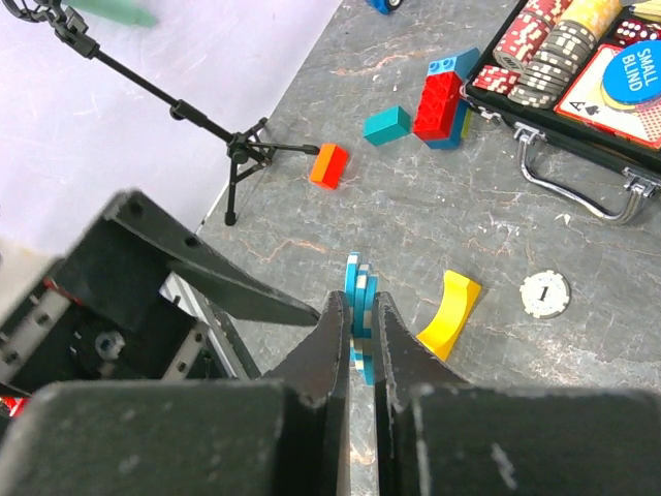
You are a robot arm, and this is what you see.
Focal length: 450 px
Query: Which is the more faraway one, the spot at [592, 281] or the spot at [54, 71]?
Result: spot at [54, 71]
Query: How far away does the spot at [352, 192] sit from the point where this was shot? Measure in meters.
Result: 0.542
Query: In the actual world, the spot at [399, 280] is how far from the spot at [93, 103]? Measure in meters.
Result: 0.524
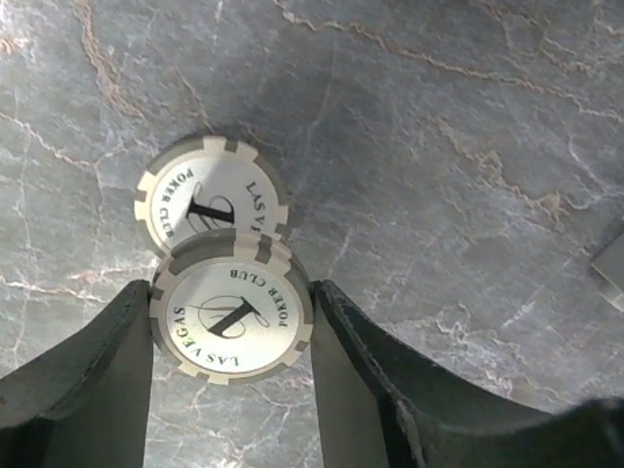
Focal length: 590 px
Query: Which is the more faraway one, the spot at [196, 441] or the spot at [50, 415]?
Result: spot at [196, 441]
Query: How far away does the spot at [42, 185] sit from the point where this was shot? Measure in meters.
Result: 0.148
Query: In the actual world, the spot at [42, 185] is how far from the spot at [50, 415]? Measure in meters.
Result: 0.099
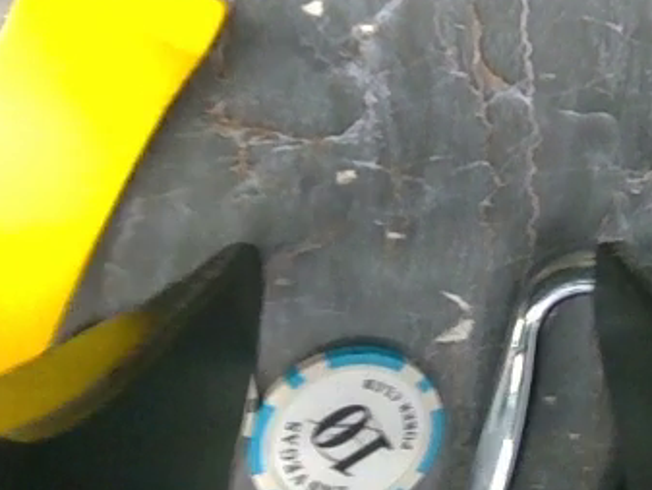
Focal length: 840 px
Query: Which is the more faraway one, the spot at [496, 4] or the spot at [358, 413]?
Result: spot at [358, 413]
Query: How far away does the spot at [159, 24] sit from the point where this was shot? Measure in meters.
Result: 0.116
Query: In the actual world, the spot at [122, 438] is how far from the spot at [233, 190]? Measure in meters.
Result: 0.070
